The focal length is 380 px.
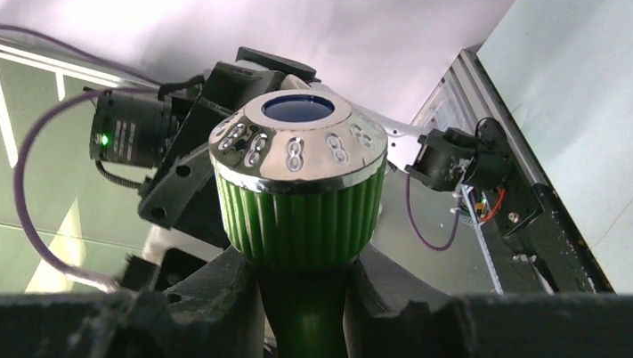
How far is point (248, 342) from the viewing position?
0.277 feet

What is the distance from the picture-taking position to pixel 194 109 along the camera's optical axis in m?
0.22

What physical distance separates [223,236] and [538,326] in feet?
0.74

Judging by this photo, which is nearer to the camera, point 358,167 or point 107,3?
point 358,167

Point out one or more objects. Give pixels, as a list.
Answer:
- chrome ring [295, 150]

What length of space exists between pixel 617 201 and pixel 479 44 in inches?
18.19

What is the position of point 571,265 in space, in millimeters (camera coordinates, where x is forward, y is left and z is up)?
(456, -299, -102)

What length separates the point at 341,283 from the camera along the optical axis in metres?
0.09

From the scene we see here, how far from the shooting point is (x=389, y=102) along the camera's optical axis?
0.89 metres

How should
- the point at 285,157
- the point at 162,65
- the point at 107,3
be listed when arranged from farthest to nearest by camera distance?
the point at 162,65
the point at 107,3
the point at 285,157

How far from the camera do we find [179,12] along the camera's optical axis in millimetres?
721

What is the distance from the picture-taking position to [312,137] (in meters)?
0.07

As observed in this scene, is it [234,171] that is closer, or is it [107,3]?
[234,171]

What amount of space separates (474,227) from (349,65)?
413 millimetres

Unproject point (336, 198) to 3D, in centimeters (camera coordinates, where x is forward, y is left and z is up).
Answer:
(7.2, -0.4, -0.4)

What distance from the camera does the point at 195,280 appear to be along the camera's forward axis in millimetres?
84

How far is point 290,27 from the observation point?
2.451ft

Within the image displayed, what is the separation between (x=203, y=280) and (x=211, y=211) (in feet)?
0.51
